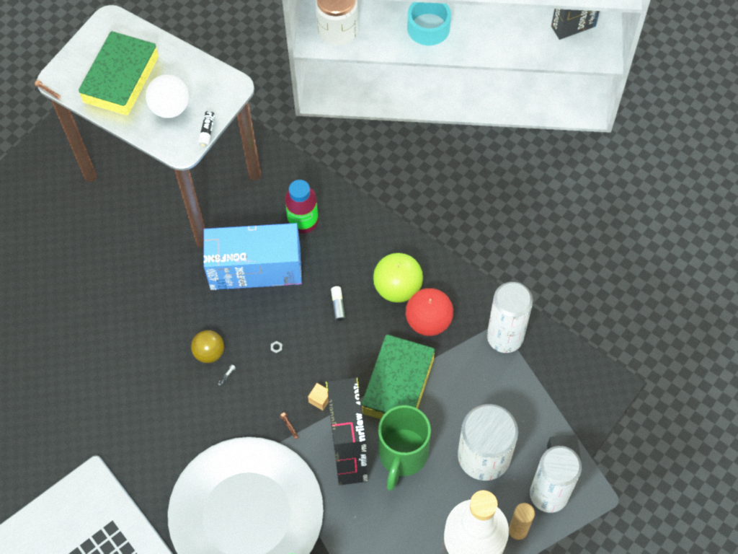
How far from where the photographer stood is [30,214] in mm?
1903

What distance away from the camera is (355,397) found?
5.165 feet

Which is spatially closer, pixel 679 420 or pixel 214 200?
pixel 214 200

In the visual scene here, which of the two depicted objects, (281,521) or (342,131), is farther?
(342,131)

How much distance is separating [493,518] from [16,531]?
0.674 meters

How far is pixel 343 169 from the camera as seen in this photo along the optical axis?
2.747 m

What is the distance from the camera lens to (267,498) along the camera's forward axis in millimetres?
1696

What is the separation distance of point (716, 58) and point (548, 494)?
158.6 cm

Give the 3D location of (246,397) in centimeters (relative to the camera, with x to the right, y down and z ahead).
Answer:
(-17.6, 17.1, 176.7)

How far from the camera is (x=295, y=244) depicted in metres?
1.787

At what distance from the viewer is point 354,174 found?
8.992ft

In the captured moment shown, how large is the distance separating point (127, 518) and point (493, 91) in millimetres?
1498

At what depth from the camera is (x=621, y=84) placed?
102.86 inches

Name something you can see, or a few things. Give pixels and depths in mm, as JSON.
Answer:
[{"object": "bottle", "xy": [476, 527], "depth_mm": 1425}]

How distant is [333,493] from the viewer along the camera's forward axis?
1.703 m

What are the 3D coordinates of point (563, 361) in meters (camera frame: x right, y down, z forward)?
(0.280, 0.122, 1.784)

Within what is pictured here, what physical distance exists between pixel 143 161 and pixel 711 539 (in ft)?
4.251

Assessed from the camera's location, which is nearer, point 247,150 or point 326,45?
point 247,150
